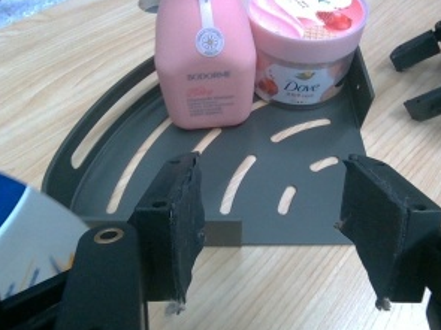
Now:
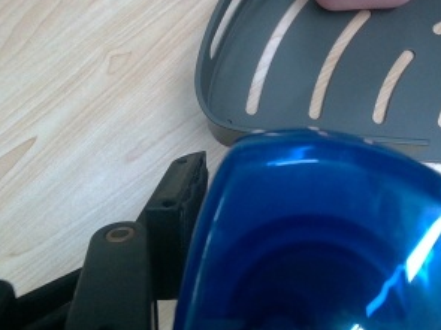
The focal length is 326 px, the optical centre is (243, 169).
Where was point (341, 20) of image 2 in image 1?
[197, 135]
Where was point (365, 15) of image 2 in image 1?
[217, 131]
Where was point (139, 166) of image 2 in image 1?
out of view
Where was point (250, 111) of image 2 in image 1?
[110, 210]
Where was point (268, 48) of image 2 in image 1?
[133, 159]
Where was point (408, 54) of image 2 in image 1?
[252, 157]
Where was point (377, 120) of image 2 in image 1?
[224, 211]
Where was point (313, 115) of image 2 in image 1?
hidden
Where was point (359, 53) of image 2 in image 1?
[210, 159]
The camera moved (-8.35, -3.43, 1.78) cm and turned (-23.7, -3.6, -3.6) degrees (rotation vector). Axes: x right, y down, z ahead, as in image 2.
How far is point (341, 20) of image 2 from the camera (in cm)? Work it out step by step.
Same point in image 1: (197, 135)
Lens distortion: small
With the camera's turn undone = (197, 135) rotated by (23.7, 3.6, 3.6) degrees = (220, -18)
Parallax in x = 220 − 341 = -121 px
Pixels from centre = 220 − 243 = -23 px
Depth = (focal length × move right − pixels from centre × move ahead) ÷ parallax = (326 × (-8.35) − (-23) × 1.78) ÷ (-121) = (-2722.1 − (-40.94)) ÷ (-121) = -2681.16 ÷ (-121) = 22.2 cm
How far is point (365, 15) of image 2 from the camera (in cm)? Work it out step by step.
Same point in image 1: (217, 131)
Lens distortion: small
With the camera's turn undone = (217, 131) rotated by (23.7, 3.6, 3.6) degrees = (243, -23)
Parallax in x = 243 − 365 = -122 px
Pixels from centre = 243 − 243 = 0 px
Depth = (focal length × move right − pixels from centre × move ahead) ÷ parallax = (326 × (-8.35) − 0 × 1.78) ÷ (-122) = (-2722.1 − 0) ÷ (-122) = -2722.1 ÷ (-122) = 22.3 cm
